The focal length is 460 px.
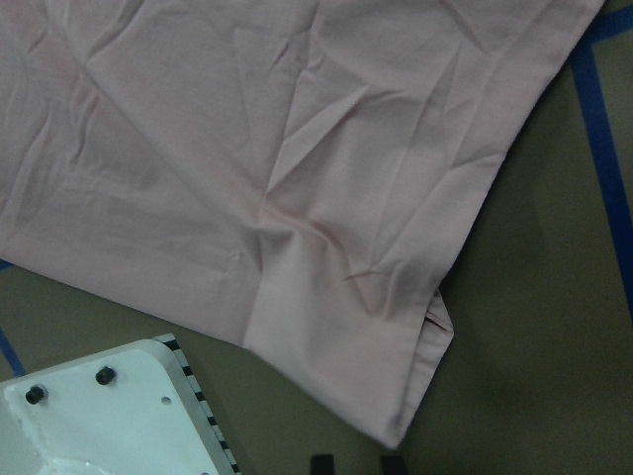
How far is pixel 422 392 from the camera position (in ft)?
0.747

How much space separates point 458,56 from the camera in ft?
0.618

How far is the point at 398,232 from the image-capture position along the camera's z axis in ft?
0.685

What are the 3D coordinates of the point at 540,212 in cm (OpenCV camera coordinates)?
(9.8, -1.0, 20.1)

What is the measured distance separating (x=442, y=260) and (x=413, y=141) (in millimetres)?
55

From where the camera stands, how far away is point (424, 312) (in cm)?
22.3

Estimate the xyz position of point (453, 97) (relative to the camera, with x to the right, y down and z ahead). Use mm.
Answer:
(57, -58, 192)

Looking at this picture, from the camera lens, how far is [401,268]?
21.1 cm

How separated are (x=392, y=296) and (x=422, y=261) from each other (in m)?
0.024

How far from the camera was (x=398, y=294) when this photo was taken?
0.218m

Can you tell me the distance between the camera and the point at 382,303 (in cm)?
22.4

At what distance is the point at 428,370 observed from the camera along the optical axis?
0.227 m

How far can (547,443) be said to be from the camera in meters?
0.235

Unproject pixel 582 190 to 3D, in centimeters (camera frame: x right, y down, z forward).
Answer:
(11.2, -1.9, 19.4)
